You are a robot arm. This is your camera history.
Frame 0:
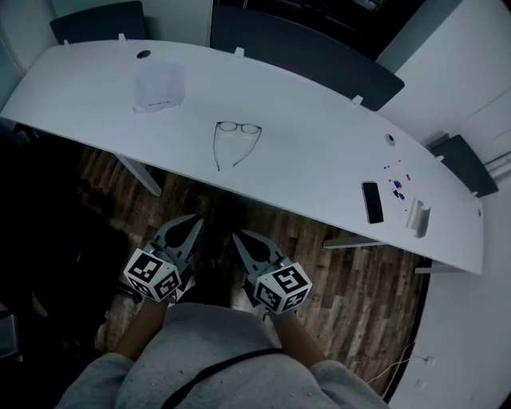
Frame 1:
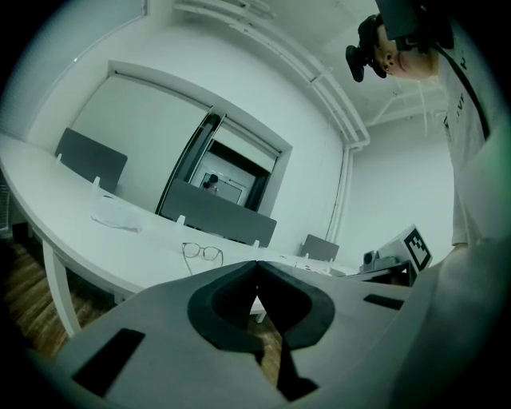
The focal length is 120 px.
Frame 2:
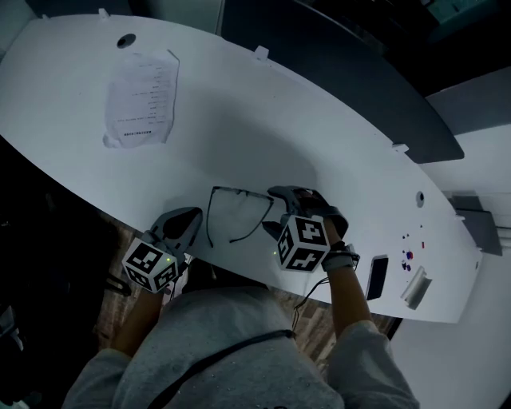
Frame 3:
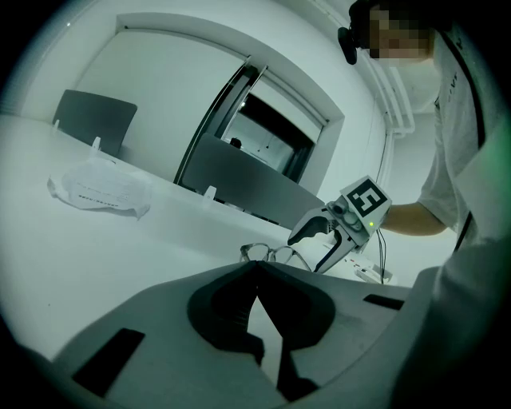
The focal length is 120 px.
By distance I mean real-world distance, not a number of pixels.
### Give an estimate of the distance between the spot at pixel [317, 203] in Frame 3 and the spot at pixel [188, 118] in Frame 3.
97.3 centimeters

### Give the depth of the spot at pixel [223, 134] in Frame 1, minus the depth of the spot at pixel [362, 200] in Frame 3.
89.6 centimeters

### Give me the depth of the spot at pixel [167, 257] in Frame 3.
12.9 centimeters

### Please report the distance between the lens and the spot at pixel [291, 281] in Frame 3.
6.7 centimeters

